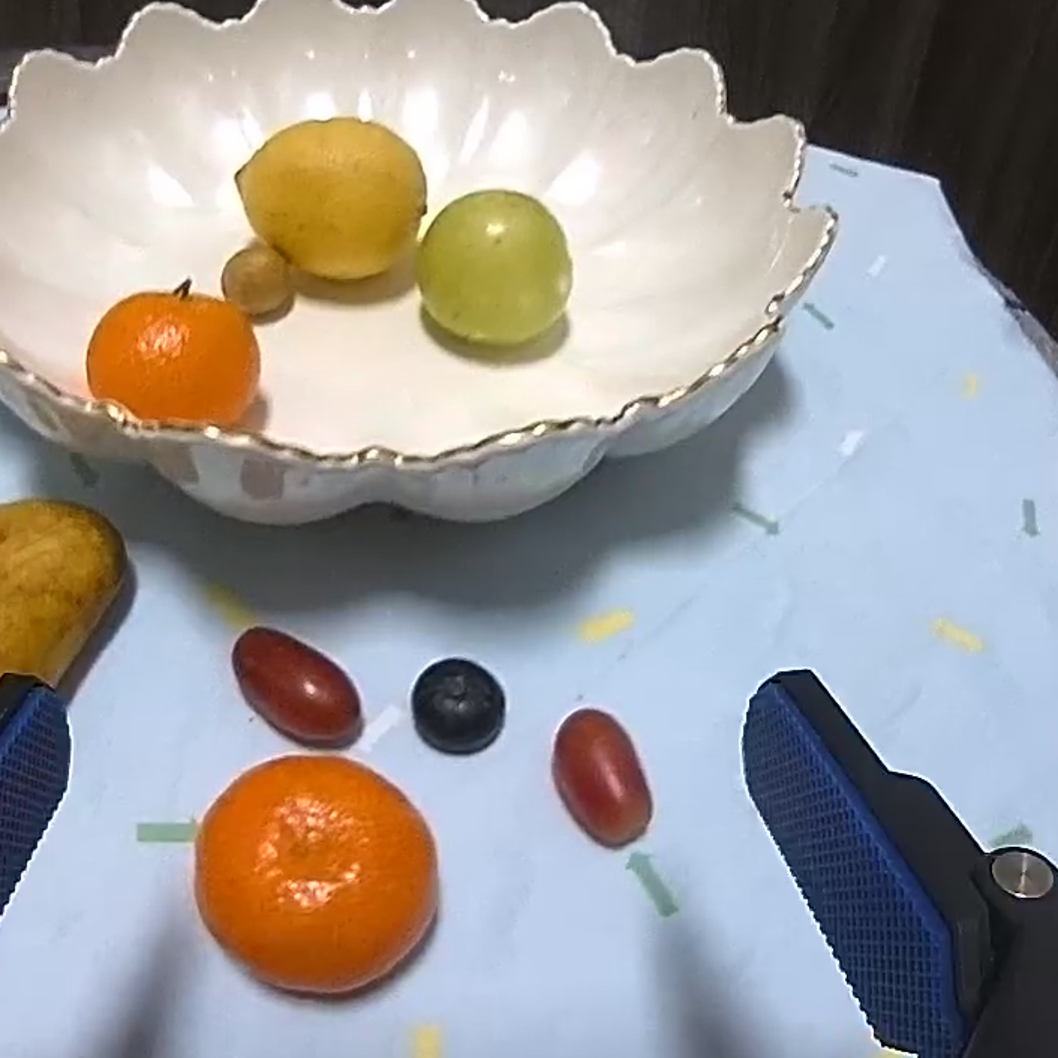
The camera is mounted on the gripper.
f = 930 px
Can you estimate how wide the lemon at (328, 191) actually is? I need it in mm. 59 millimetres, roughly.
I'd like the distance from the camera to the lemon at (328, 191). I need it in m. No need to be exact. 0.28 metres.
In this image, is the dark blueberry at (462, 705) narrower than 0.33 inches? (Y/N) N
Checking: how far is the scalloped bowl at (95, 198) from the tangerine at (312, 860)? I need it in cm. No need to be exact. The distance is about 26 centimetres.
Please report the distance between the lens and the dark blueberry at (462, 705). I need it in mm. It's 196 millimetres away.
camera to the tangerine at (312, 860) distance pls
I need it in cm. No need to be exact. It's roughly 15 centimetres from the lens.
